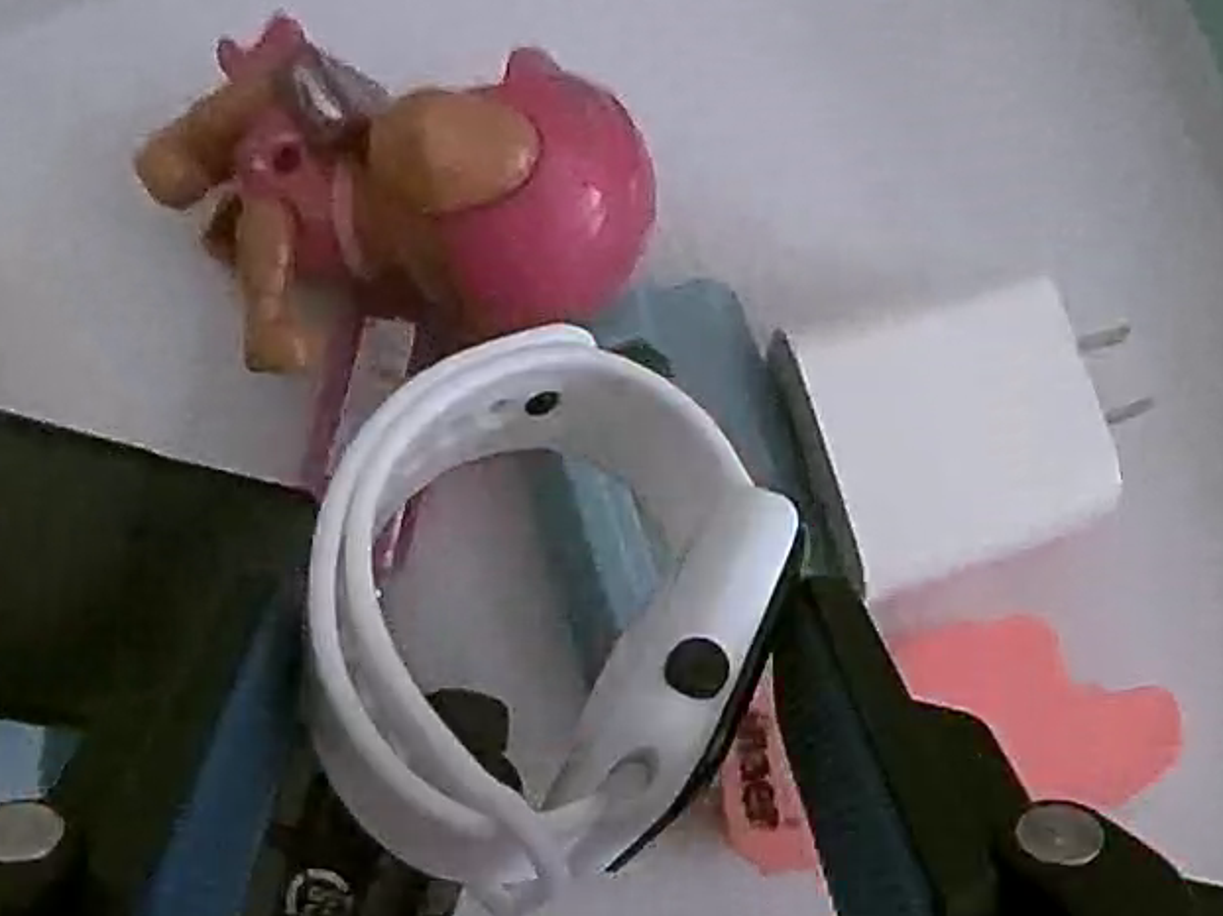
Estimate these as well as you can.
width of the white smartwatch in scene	1.8 in
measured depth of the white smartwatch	4.2 in
